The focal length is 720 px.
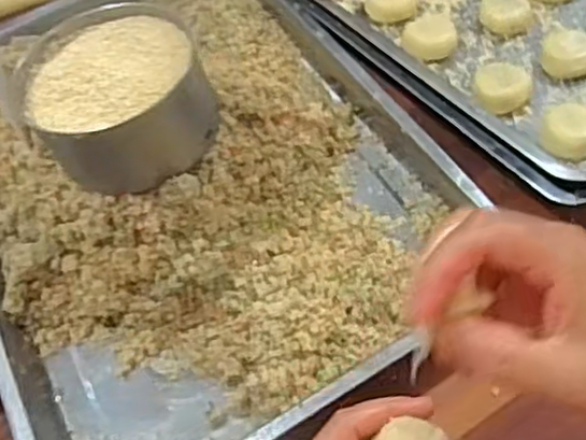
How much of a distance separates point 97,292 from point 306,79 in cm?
31.2

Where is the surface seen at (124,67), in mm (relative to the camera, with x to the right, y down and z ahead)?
(-133, -123, 593)

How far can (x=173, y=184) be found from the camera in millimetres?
572

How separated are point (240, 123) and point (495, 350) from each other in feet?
1.281

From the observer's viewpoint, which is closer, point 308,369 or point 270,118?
point 308,369

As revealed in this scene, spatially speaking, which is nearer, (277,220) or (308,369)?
(308,369)

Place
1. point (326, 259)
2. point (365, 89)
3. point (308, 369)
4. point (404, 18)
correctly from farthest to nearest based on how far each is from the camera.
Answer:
1. point (404, 18)
2. point (365, 89)
3. point (326, 259)
4. point (308, 369)

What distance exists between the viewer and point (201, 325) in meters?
0.609

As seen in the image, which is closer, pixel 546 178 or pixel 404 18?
pixel 546 178

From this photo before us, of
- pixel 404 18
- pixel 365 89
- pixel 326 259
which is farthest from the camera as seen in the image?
pixel 404 18

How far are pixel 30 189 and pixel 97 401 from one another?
191mm

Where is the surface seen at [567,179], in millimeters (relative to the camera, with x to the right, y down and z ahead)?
(218, -32, 546)

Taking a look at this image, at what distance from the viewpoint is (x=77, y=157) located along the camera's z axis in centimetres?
56.0

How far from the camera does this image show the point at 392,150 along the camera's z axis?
688 millimetres

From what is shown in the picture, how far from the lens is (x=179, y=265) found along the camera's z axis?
23.17 inches

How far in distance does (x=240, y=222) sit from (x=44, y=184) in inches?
6.62

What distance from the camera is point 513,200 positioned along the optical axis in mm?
636

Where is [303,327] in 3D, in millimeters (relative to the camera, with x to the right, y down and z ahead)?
(10, 82, 562)

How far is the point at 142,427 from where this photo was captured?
579mm

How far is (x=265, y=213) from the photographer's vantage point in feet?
2.122

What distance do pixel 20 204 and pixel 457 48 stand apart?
1.439 ft

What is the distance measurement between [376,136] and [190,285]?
0.237m

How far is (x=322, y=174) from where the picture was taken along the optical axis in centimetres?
68.0
